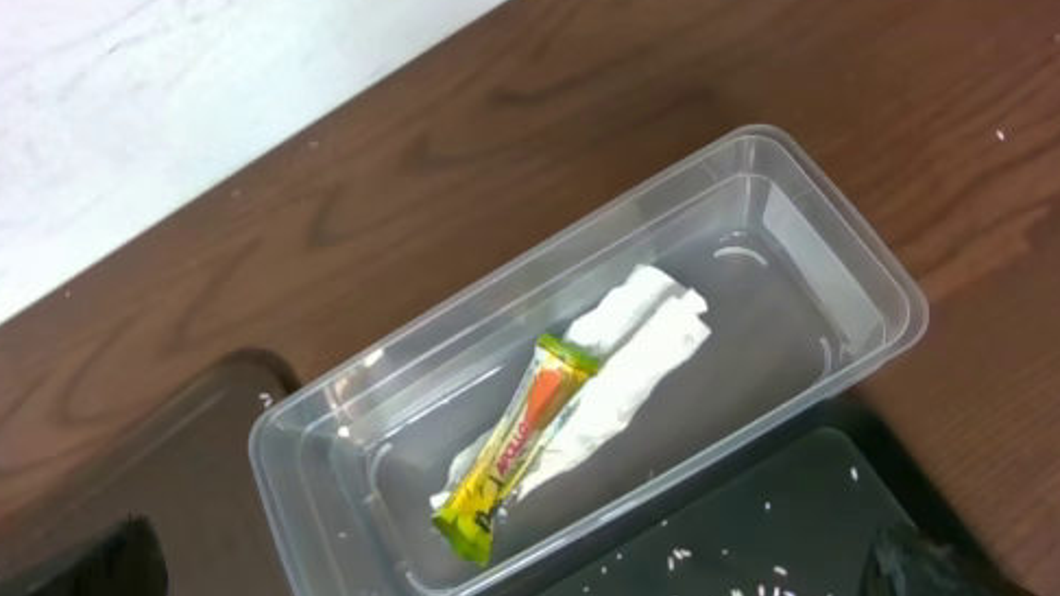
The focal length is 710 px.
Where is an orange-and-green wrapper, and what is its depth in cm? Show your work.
Location: (561, 370)
Edge pixels: (454, 550), (570, 345)
Size in pixels = sqrt((570 - 454)**2 + (550 - 345)**2) = 236 px
True size ~ 13.6 cm
Depth = focal length * true size / size in pixels = 710 * 13.6 / 236 = 40.9 cm
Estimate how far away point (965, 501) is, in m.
0.368
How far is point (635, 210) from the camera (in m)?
0.384
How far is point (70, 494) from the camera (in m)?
0.516
